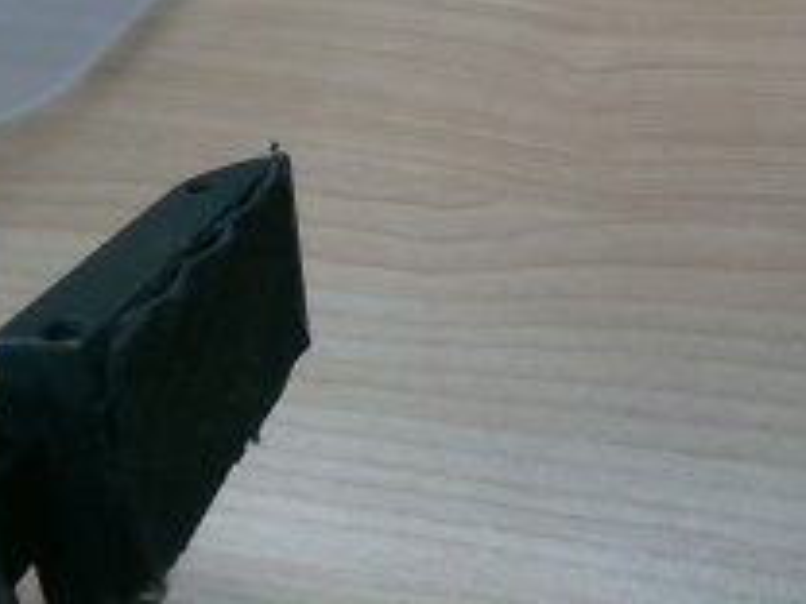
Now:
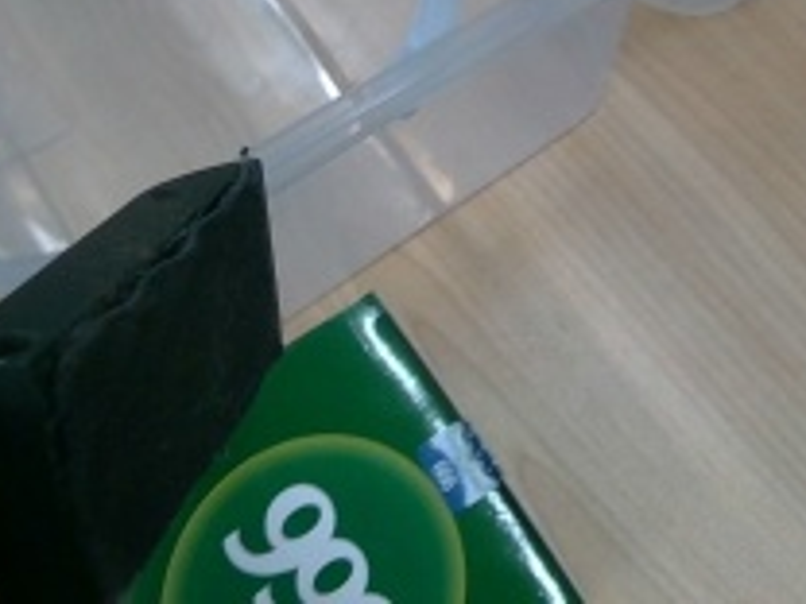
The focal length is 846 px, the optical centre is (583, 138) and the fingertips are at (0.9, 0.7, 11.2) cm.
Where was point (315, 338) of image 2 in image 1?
out of view
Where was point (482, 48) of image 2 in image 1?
out of view
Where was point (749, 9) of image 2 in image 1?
[132, 69]
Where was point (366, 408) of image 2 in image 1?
out of view
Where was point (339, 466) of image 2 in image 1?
out of view
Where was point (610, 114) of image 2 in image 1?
[9, 275]
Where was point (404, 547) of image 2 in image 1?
out of view
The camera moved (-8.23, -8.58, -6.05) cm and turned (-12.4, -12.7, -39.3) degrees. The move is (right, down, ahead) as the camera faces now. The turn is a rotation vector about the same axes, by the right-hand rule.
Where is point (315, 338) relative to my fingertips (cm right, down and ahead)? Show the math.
In image 1: out of view, so can't triangulate
Depth by eye ≈ 17.3 cm
Right of the camera = (x - centre x) × depth / focal length = (315 - 583) × 17.3 / 846 = -5.5 cm
Down from the camera = (y - centre y) × depth / focal length = (338 - 138) × 17.3 / 846 = 4.1 cm
From the fingertips = (right, down, depth) - fingertips = (-5.5, 4.1, 17.3) - (0.9, 0.7, 11.2) = (-6.4, 3.4, 6.1) cm
Would the fingertips close on that exact spot? no
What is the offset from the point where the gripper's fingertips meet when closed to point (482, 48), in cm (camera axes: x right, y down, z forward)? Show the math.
In image 1: out of view, so can't triangulate
Depth by eye ≈ 18.9 cm
Right of the camera = (x - centre x) × depth / focal length = (482 - 583) × 18.9 / 846 = -2.3 cm
Down from the camera = (y - centre y) × depth / focal length = (48 - 138) × 18.9 / 846 = -2.0 cm
From the fingertips = (right, down, depth) - fingertips = (-2.3, -2.0, 18.9) - (0.9, 0.7, 11.2) = (-3.2, -2.7, 7.7) cm
Would the fingertips close on that exact spot? no
